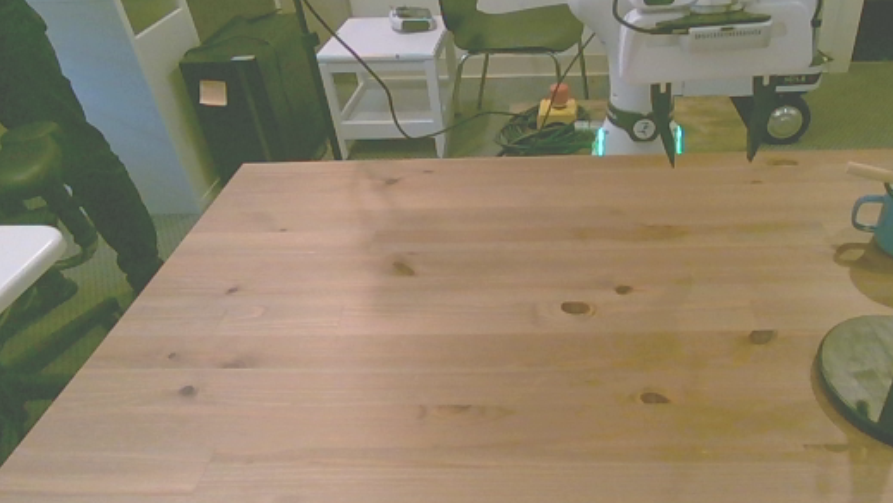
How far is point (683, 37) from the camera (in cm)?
68.5
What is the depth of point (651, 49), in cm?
68.9
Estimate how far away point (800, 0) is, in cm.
66.3
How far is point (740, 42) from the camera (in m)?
0.68
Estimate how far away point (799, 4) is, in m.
0.66
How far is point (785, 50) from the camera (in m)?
0.68
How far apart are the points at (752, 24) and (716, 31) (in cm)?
3.6
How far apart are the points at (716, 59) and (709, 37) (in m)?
0.02
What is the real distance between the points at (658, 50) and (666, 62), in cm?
1.6
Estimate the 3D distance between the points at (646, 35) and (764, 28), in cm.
12.0
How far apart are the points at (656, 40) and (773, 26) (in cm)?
11.8
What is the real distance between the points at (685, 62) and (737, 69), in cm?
5.4
